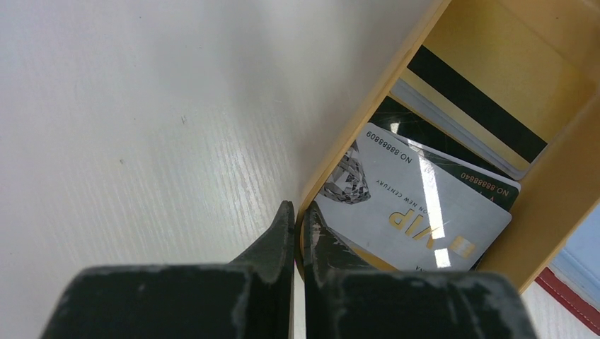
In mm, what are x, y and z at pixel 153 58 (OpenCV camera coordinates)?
(-80, -59, 159)

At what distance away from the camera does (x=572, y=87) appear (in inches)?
5.79

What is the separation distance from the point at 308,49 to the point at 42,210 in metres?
0.178

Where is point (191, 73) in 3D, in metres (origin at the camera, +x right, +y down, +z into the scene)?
(-0.060, -0.051, 0.160)

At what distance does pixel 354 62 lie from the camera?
0.158 m

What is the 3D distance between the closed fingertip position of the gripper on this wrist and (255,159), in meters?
0.040

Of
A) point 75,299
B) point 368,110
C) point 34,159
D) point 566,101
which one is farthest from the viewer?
point 34,159

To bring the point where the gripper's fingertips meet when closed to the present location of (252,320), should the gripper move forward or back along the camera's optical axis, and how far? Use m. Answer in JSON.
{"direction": "back", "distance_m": 0.112}

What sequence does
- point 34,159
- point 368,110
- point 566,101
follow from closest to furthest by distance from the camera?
point 368,110 < point 566,101 < point 34,159

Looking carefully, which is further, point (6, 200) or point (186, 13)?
point (6, 200)

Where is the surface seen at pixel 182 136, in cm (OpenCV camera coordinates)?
(-6.7, -1.9, 16.6)

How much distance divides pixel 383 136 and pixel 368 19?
62 mm

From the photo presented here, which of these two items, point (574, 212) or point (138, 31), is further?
point (138, 31)

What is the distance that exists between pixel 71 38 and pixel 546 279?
0.291 metres

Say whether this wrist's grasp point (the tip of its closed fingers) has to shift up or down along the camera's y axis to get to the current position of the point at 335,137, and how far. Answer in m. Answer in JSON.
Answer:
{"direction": "up", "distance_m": 0.036}

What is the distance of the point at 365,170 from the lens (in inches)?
5.65

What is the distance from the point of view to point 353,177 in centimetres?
14.4

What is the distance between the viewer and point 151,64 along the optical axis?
6.30 inches

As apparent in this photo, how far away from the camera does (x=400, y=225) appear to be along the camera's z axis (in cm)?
14.7

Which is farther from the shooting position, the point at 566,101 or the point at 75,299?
the point at 566,101

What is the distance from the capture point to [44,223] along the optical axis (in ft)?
0.582

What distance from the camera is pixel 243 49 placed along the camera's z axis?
158 mm

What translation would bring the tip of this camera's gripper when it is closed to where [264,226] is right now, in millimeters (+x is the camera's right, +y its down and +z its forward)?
(-21, 13, 25)

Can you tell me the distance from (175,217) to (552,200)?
7.54 inches

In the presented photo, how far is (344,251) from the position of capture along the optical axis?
8.7 cm

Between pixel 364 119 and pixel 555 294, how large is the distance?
6.34 inches
